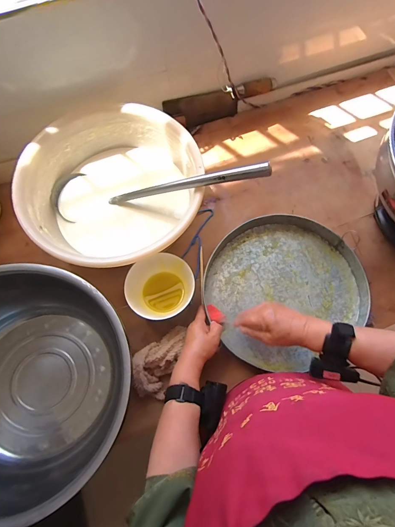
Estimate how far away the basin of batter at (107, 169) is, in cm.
57.9
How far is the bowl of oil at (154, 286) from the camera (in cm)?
55.7
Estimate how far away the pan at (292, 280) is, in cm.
58.6
